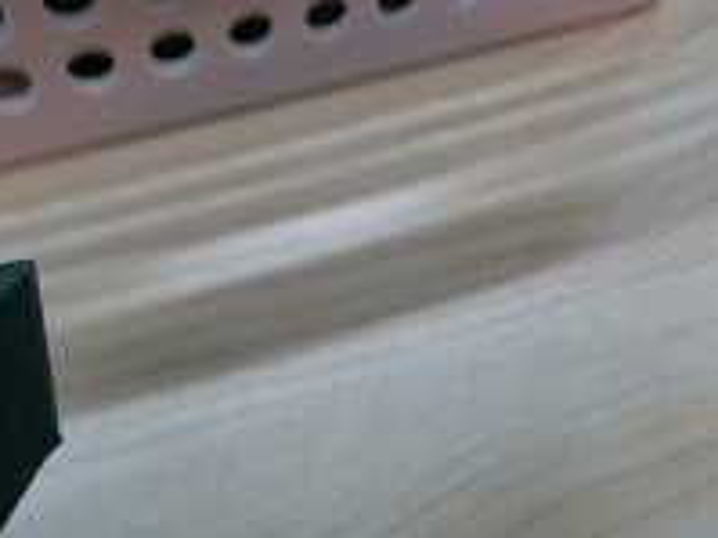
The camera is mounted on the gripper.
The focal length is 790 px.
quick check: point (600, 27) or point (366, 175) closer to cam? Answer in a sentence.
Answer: Point (600, 27) and point (366, 175) differ in depth, and the closer of them is point (366, 175).
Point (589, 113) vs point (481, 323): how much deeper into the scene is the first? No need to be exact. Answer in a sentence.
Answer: In this image, point (589, 113) is behind point (481, 323) by roughly 3 centimeters.
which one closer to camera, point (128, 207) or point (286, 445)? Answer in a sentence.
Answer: In this photo, of point (128, 207) and point (286, 445), the one closer to the camera is point (286, 445).
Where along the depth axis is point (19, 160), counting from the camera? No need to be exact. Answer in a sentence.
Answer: The depth of point (19, 160) is 16 centimeters.
